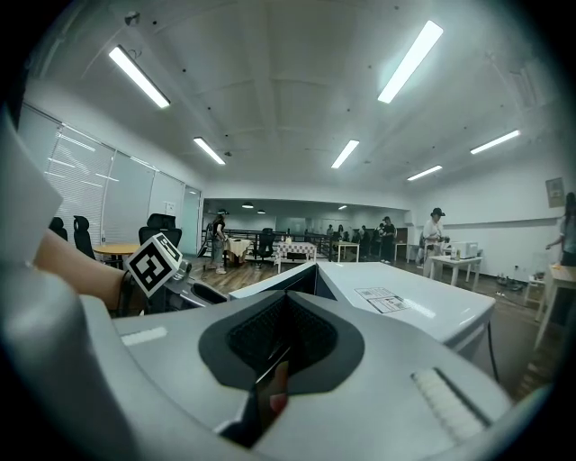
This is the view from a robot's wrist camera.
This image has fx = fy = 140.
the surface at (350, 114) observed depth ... 232.4 cm
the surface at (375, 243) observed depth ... 492.4 cm
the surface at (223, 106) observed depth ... 222.3 cm
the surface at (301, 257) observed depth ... 451.4 cm
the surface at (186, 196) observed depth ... 349.1 cm
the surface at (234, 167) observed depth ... 446.0 cm
